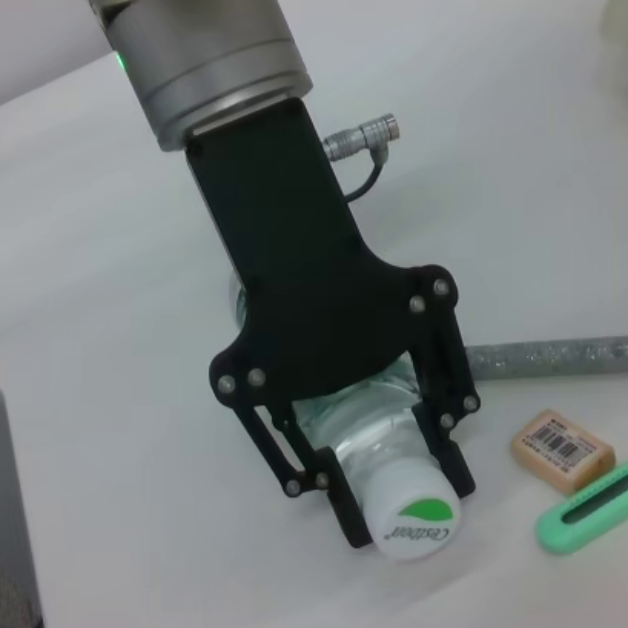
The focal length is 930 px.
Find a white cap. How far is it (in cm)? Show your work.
Pixel: (410, 509)
Opposite edges: (389, 464), (432, 552)
Size in pixels = sqrt((432 - 389)^2 + (552 - 464)^2) = 98 px
Physical size ≈ 3.2 cm
Distance = focal length * physical size / size in pixels = 930 * 3.2 / 98 = 30.4 cm
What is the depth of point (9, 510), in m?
1.084
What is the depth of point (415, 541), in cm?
30.8
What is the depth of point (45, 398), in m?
0.490
